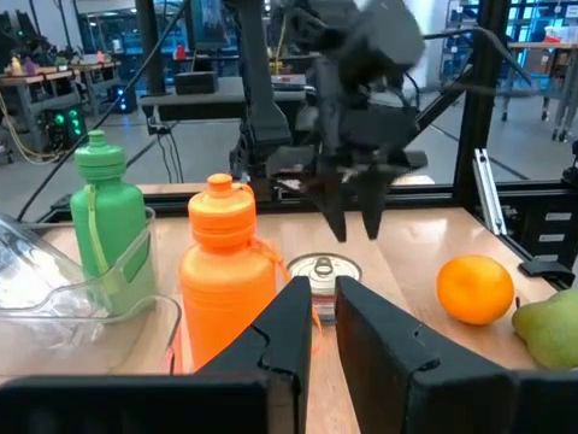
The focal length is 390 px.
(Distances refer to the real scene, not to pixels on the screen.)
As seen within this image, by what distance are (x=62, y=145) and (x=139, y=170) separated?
4.682ft

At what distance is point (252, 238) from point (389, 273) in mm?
285

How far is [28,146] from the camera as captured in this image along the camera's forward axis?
3.972 meters

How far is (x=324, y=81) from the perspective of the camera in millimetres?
420

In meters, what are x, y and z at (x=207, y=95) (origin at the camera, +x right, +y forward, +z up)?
(-0.223, 1.066, 0.331)

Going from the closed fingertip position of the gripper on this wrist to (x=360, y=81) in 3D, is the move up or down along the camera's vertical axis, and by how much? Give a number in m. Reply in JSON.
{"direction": "up", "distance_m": 0.156}

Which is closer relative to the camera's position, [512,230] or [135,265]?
[135,265]

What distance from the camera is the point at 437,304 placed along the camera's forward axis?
1.464 feet

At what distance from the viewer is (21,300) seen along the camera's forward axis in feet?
1.198

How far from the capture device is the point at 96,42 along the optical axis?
499.2 centimetres

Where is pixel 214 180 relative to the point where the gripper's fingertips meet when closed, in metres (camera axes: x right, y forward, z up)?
(-0.059, 0.153, 0.045)

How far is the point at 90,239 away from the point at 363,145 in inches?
11.22

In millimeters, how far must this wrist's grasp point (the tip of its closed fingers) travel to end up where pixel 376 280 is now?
400

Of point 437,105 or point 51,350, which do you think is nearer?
point 51,350

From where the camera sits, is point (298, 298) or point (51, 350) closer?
point (298, 298)

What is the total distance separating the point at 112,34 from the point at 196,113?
4905mm

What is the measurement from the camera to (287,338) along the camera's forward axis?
0.227 feet

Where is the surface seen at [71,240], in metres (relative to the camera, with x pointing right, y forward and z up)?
(-0.340, 0.601, -0.037)

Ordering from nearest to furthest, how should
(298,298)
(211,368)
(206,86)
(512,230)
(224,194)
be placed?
(211,368) < (298,298) < (224,194) < (512,230) < (206,86)

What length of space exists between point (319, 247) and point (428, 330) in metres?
0.503

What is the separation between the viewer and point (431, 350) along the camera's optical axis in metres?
0.064

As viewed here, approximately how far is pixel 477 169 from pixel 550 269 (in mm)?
210

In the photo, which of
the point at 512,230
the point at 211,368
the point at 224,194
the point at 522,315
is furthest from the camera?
the point at 512,230

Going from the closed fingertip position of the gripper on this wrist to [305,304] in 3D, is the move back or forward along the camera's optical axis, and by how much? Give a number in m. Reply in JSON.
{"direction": "back", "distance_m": 0.024}

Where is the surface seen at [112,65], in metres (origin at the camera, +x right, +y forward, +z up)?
(-2.308, 5.048, 1.974)

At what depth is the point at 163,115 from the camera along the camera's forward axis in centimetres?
107.5

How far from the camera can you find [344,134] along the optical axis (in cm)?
39.8
